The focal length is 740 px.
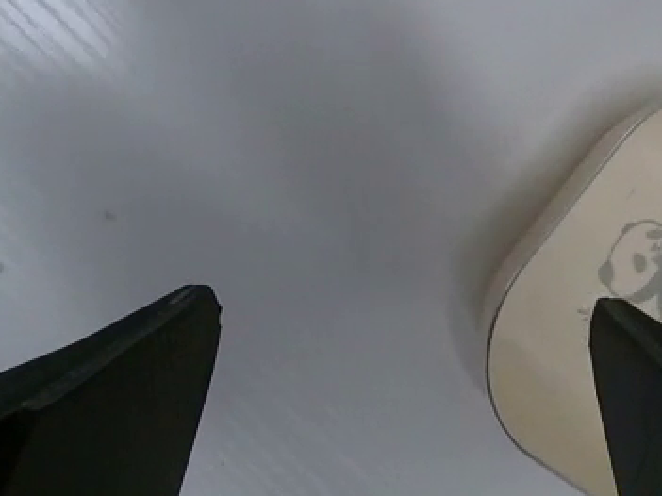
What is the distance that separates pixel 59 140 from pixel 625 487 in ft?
0.57

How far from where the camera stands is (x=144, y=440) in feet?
0.39

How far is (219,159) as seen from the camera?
0.749 feet

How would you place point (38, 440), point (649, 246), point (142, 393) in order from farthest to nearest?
point (649, 246) → point (142, 393) → point (38, 440)

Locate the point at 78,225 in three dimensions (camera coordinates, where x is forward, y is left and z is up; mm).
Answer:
(225, 72, 7)

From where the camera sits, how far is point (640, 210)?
264 mm

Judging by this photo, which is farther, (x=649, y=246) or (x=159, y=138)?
(x=649, y=246)

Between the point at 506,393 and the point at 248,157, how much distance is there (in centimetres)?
13.0

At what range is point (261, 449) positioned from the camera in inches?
10.21

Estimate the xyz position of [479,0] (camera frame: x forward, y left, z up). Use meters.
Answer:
(0.231, -0.048, 0.079)

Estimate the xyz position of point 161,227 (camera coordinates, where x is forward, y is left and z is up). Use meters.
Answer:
(0.231, 0.050, 0.006)

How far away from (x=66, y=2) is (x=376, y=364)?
0.15 metres

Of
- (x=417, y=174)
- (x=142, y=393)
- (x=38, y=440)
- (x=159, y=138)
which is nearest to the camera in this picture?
(x=38, y=440)

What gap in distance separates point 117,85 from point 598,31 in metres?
0.16

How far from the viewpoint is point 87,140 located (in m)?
0.22

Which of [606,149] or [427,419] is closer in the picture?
[606,149]

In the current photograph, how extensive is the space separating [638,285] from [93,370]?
8.90 inches

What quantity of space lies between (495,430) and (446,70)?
0.448ft

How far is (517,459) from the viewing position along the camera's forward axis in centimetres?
28.5

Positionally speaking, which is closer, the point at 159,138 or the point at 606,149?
the point at 159,138

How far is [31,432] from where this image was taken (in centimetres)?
8.7

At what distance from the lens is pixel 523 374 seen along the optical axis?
273 millimetres

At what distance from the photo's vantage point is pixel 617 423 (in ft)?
0.40
